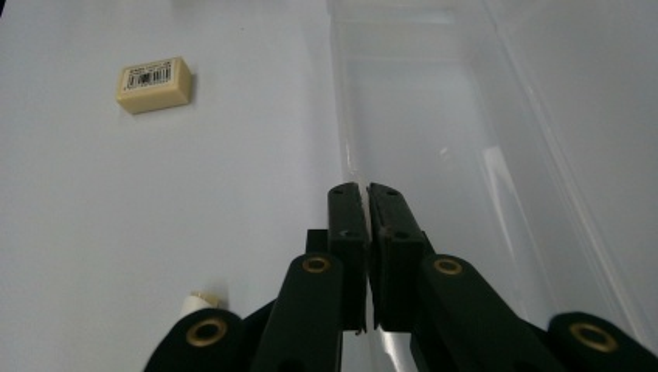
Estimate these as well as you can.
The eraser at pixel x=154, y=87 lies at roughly 16.5 centimeters from the camera.
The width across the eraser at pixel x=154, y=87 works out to 2.5 centimeters.
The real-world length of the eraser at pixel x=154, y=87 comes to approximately 3.6 centimeters.
